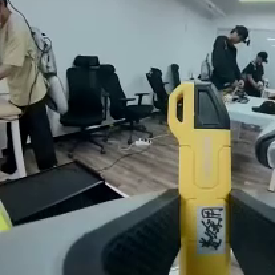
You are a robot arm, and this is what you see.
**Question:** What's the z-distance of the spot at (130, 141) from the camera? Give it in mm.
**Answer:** It's 2922 mm away.

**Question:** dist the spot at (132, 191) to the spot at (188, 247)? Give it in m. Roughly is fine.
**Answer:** My estimate is 1.87 m.

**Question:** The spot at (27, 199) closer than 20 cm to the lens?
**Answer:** no

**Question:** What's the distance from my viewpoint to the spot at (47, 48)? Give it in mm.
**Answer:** Around 1518 mm.

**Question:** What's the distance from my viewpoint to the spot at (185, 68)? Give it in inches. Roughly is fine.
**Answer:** It's 185 in away.

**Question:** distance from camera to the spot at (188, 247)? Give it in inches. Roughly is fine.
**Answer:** Close to 4 in.

